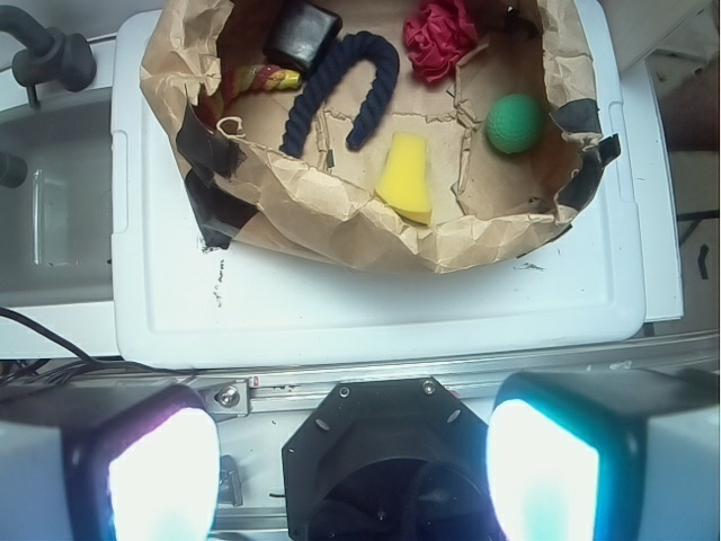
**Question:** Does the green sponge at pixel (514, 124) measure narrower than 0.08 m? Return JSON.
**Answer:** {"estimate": true}

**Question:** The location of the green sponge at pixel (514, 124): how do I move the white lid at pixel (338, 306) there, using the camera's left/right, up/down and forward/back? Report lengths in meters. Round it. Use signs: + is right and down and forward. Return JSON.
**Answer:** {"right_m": 0.12, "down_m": -0.13, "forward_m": -0.03}

